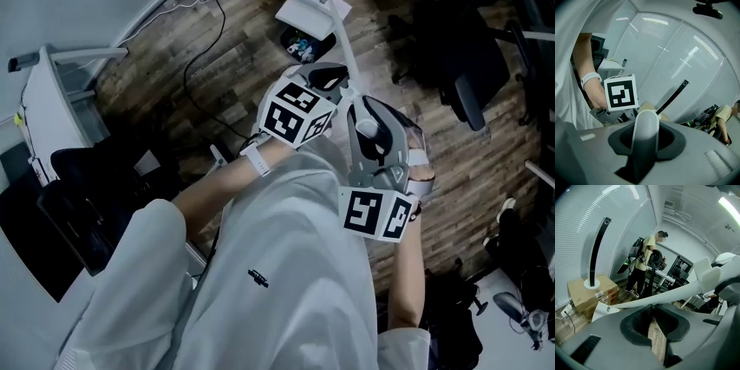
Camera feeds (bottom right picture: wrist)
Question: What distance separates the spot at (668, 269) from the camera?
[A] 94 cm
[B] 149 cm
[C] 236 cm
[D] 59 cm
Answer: C

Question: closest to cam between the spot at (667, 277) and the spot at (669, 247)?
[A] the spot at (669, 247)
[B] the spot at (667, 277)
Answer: B

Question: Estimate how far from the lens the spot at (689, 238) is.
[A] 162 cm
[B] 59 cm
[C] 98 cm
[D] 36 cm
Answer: A

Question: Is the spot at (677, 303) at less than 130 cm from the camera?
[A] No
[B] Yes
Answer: A

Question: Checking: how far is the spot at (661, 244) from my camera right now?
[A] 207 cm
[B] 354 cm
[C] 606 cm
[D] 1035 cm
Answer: A

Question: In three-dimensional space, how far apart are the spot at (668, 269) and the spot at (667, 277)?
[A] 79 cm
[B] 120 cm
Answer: A

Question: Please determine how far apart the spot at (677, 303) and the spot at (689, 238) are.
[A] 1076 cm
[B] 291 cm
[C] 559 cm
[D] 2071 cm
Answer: B

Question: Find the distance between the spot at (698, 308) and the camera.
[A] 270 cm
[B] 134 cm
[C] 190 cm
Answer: C

